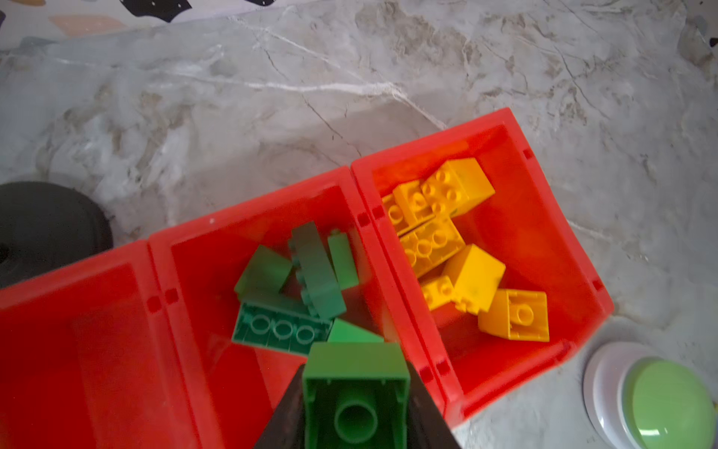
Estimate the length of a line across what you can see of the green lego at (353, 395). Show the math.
Physical span ≈ 3.1 cm
Endpoints: (303, 395), (408, 395)
Span in the image = 408 − 303 = 105 px
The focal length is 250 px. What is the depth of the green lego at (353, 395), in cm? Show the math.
Depth = focal length × physical span / span in the image = 250 × 3.1 / 105 = 7.4 cm
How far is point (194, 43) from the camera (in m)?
0.25
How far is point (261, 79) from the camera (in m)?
0.25
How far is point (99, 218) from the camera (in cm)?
20.5
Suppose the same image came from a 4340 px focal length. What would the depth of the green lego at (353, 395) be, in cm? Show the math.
Depth = focal length × physical span / span in the image = 4340 × 3.1 / 105 = 128.1 cm
